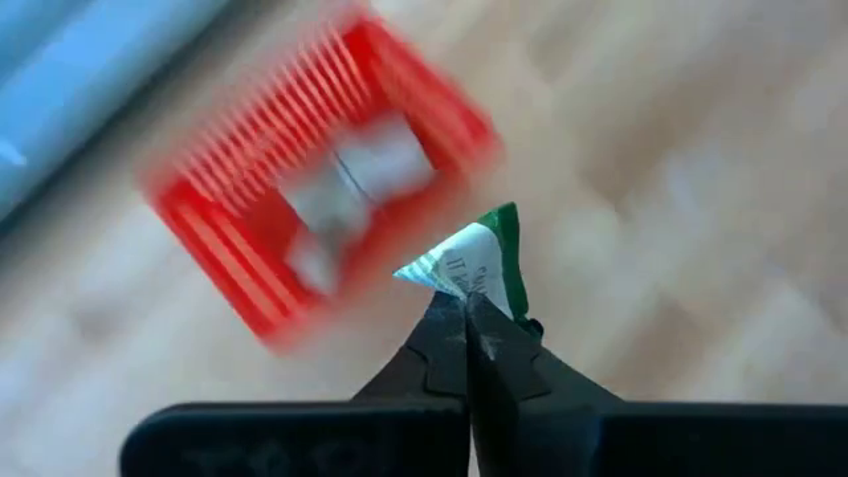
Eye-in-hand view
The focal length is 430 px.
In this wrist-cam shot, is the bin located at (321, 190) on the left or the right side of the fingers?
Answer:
left
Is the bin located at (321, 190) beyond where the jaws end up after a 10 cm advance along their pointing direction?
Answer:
yes
